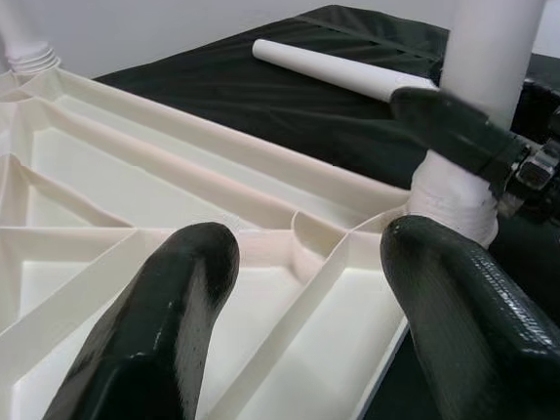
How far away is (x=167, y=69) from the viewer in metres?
0.51

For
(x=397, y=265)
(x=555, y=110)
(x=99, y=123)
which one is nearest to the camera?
(x=397, y=265)

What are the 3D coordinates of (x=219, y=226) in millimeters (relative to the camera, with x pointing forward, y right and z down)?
(98, -15, 4)

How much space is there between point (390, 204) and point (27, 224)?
23.1 centimetres

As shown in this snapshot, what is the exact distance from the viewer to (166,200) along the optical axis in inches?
10.82

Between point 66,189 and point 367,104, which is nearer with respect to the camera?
point 66,189

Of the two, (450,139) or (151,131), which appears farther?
(151,131)

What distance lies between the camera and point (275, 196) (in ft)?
0.81

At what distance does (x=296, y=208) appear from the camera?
236 millimetres

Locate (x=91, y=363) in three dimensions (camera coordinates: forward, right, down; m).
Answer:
(0.058, -0.028, 0.023)

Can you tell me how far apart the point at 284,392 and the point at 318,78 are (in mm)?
345

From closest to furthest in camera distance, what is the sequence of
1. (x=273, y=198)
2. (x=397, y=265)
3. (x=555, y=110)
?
(x=397, y=265), (x=555, y=110), (x=273, y=198)

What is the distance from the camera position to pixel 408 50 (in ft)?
1.67

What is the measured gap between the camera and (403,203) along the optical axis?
0.23 m

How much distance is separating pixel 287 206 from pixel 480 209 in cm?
10.3

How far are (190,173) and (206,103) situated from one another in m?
0.16

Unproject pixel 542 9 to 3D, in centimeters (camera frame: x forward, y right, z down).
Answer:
(15.6, 10.2, -7.8)

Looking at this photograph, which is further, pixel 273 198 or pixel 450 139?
pixel 273 198

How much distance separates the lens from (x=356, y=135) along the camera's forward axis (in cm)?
35.1

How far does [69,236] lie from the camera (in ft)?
0.72

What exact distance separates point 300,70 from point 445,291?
40.7 centimetres

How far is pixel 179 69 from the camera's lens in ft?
1.67

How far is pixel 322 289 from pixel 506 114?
0.12m
